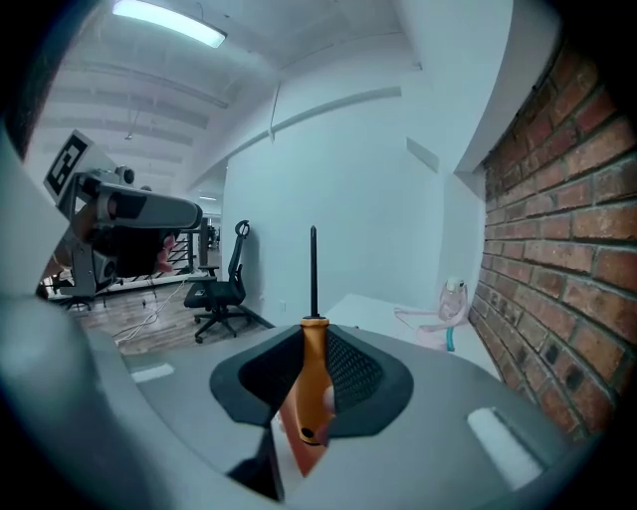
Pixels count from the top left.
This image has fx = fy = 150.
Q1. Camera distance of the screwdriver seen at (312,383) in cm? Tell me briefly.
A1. Its depth is about 9.3 centimeters.

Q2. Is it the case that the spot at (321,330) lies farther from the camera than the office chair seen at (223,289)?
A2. No.

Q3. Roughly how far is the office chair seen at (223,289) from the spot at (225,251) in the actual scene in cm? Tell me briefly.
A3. Somewhere around 77.2 centimeters.

